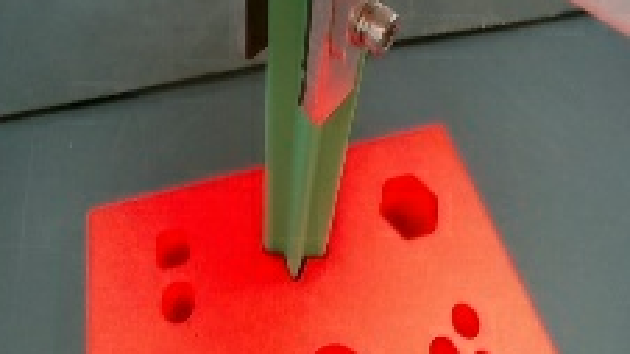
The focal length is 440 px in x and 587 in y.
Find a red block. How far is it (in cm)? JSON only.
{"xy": [419, 316], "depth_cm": 22.9}
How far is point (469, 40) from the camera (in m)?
0.415
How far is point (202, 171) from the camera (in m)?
0.334
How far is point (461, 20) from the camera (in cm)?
41.4
